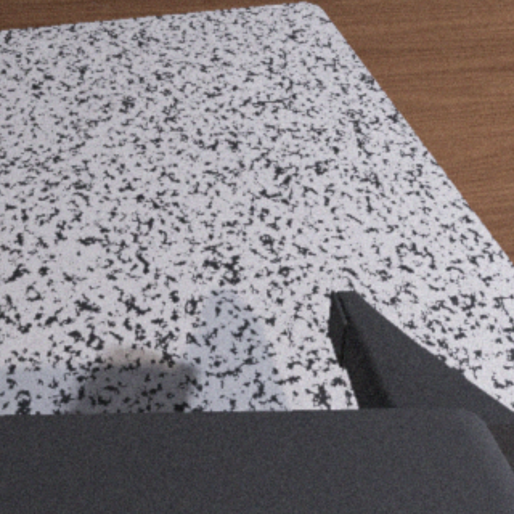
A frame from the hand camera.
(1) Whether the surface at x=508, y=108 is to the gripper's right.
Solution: Yes
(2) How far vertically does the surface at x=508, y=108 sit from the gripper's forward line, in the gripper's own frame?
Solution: 1.5 cm up
